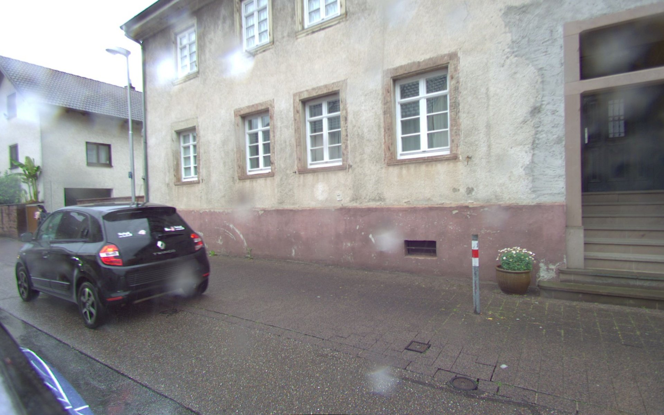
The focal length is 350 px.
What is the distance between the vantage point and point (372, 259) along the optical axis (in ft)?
21.3

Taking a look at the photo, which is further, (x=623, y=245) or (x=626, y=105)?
(x=626, y=105)

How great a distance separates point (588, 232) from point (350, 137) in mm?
4100

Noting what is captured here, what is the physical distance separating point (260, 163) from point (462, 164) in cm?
481

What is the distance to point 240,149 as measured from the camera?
8.67m

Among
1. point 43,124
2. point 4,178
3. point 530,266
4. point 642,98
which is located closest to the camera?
point 530,266

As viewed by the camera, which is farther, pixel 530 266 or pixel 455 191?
pixel 455 191

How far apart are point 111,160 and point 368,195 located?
19.4 metres

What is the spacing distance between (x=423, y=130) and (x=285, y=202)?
3295 millimetres

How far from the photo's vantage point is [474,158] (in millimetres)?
5508

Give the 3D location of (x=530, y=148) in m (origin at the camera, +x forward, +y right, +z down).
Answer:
(5.05, 2.98, -0.82)

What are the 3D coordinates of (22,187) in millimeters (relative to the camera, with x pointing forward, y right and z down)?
(18815, -16598, -1010)

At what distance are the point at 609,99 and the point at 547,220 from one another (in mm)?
2831

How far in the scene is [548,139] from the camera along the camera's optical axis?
4933 millimetres

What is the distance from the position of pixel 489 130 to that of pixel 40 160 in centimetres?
2093

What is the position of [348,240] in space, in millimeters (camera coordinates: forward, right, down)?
(6797, 424, 651)

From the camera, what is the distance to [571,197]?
15.8 feet

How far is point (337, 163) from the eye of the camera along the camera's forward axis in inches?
282

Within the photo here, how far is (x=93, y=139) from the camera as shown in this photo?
1951 centimetres

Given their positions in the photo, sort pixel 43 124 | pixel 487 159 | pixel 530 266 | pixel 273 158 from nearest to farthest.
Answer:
pixel 530 266 → pixel 487 159 → pixel 273 158 → pixel 43 124

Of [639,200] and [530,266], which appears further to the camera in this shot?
[639,200]

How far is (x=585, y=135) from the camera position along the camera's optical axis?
15.6ft

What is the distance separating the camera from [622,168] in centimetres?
591
